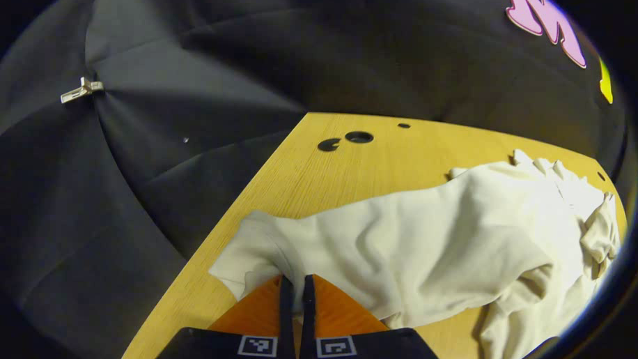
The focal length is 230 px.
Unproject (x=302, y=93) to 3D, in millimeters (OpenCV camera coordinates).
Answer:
(-34, -219, 468)

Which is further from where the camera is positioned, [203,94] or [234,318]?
[203,94]

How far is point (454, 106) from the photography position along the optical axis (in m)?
0.409

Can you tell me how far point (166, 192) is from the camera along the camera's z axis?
0.442 meters

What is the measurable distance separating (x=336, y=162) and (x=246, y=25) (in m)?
0.358

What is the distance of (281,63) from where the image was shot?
40.2cm

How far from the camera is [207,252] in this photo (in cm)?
19.9

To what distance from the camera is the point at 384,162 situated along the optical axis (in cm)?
31.6

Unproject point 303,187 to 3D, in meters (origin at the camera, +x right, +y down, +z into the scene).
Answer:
(-0.019, 0.012, 0.276)

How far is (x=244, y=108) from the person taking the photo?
17.98 inches

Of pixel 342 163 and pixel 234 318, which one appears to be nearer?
pixel 234 318

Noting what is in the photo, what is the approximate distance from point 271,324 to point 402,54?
47.8 centimetres

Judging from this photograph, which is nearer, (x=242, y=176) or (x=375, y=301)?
(x=375, y=301)

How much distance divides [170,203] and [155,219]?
0.066m

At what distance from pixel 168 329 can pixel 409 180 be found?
32.6cm

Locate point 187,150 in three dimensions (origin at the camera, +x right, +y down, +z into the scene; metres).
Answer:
(-0.302, -0.076, 0.448)

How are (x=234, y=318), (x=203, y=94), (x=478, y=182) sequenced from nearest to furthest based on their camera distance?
(x=234, y=318)
(x=478, y=182)
(x=203, y=94)

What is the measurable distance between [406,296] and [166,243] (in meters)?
0.537

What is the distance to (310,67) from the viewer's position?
0.410m

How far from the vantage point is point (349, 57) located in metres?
0.381

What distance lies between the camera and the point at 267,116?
1.587ft

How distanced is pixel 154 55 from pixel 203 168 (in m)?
0.335

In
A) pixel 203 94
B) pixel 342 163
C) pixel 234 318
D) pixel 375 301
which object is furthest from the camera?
pixel 203 94
